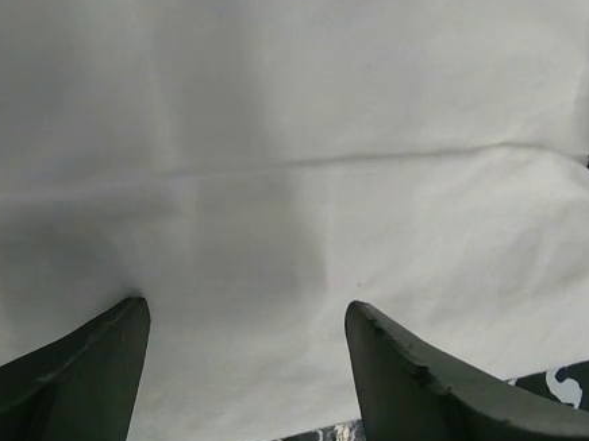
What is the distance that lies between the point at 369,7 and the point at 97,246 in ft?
0.336

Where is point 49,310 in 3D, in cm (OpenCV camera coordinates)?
(-6.9, 2.6, 14.2)

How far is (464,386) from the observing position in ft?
0.292

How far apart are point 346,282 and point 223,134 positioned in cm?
6.5

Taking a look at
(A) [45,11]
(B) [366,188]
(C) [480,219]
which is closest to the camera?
(A) [45,11]

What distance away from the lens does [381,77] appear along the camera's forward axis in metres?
0.162

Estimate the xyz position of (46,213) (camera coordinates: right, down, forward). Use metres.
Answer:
(-0.066, -0.002, 0.135)

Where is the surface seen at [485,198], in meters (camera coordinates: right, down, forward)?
(0.067, -0.007, 0.191)

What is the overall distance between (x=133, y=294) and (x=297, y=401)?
0.234 ft

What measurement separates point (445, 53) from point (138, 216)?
0.346ft

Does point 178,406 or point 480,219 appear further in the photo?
point 480,219

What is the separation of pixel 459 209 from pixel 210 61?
0.101m

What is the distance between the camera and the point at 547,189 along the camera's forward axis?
0.657ft

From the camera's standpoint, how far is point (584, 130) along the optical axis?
198mm

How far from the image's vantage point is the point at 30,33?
118 mm

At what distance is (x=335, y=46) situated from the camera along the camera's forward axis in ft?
0.505

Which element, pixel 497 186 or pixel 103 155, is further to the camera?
pixel 497 186

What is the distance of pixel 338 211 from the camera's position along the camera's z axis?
170 millimetres

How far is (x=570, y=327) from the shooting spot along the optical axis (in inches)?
8.86

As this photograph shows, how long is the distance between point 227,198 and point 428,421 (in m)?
0.090

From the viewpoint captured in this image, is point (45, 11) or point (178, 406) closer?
point (45, 11)

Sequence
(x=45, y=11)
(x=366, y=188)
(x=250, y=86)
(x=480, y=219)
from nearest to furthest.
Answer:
(x=45, y=11)
(x=250, y=86)
(x=366, y=188)
(x=480, y=219)

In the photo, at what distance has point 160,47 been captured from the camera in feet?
0.436
